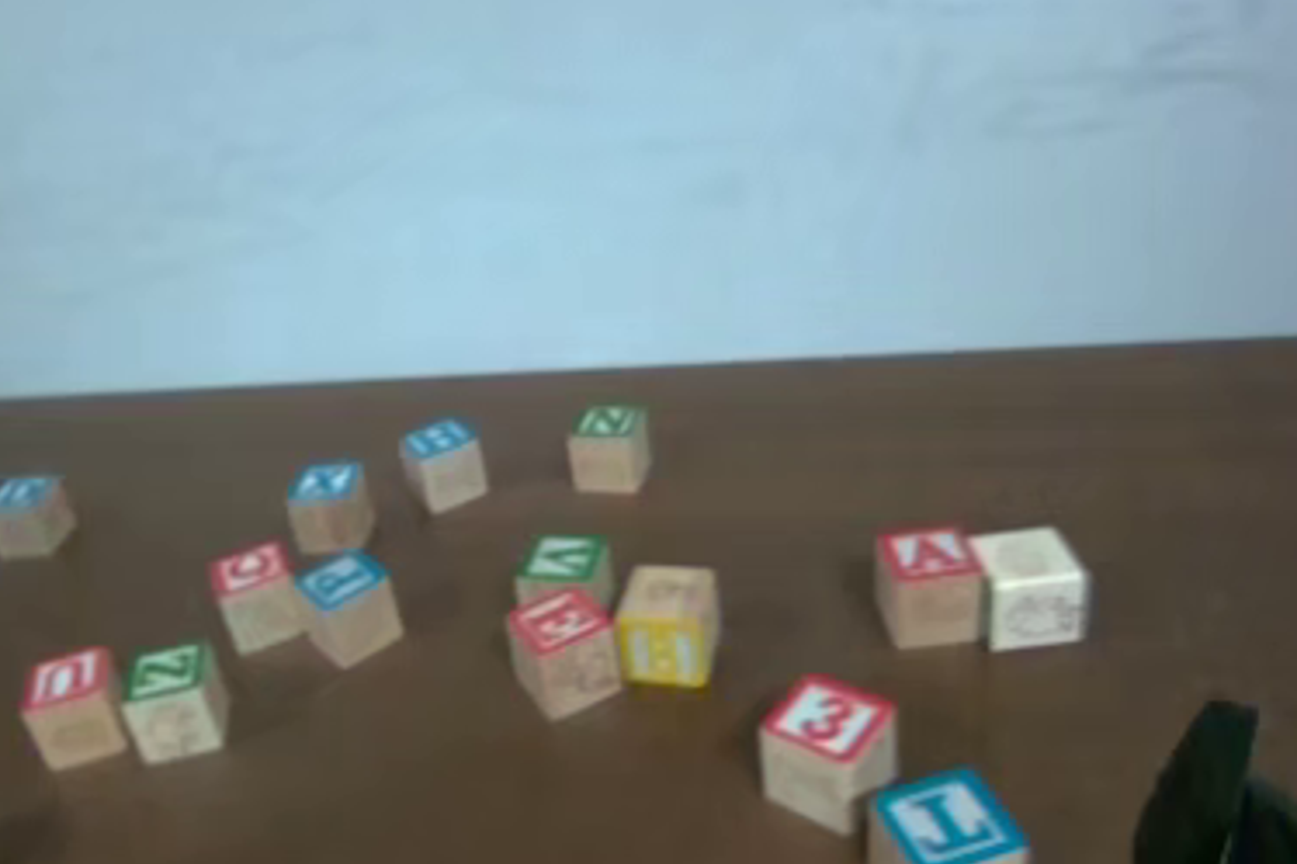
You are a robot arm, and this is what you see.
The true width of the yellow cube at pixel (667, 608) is 4cm.
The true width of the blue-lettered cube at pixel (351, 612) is 3cm.
